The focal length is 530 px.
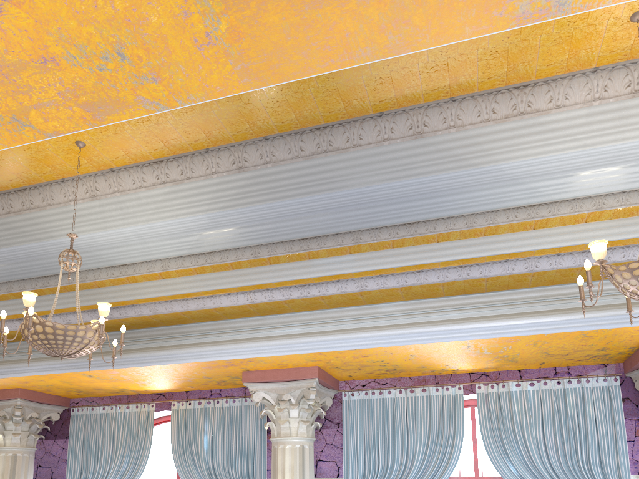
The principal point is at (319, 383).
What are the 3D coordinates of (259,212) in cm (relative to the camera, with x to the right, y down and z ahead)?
(-60, -171, 537)

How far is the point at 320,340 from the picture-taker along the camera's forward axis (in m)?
6.01

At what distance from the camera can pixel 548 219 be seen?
15.9 feet

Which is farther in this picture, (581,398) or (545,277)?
(581,398)

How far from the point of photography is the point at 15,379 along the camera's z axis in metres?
7.51

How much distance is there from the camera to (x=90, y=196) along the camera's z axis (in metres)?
5.61

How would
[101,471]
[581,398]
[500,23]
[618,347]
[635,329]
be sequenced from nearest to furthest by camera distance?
[500,23] < [635,329] < [618,347] < [581,398] < [101,471]

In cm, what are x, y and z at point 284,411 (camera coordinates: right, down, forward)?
(-45, 38, 700)

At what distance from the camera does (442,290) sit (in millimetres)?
5745

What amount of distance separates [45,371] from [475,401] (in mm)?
5924

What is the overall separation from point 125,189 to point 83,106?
3635mm

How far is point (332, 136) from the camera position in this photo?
15.8 ft

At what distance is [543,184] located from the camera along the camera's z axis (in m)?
4.77

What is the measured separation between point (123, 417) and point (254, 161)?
514 centimetres

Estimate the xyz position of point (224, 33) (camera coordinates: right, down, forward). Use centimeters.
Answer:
(-32, -116, 178)

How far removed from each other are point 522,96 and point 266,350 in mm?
3530

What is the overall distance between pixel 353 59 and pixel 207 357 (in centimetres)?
486

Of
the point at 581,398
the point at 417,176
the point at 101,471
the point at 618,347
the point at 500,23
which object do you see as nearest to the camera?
the point at 500,23

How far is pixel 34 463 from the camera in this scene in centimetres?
916

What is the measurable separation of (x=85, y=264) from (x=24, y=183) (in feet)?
3.35

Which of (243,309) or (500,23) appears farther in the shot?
(243,309)

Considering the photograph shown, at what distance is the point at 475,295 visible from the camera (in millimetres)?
5868

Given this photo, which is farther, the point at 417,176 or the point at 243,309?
the point at 243,309
